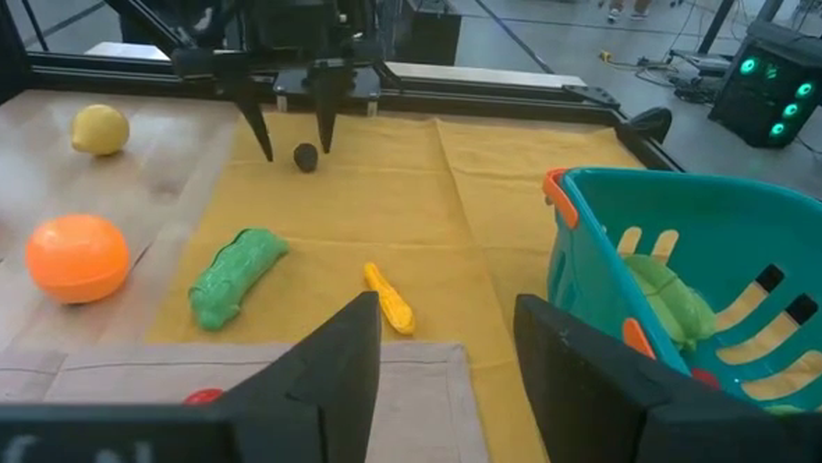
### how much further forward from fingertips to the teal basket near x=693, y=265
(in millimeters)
201 millimeters or so.

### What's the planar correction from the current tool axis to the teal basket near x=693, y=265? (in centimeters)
Move the gripper 19.8 centimeters to the right and 6.9 centimeters down.

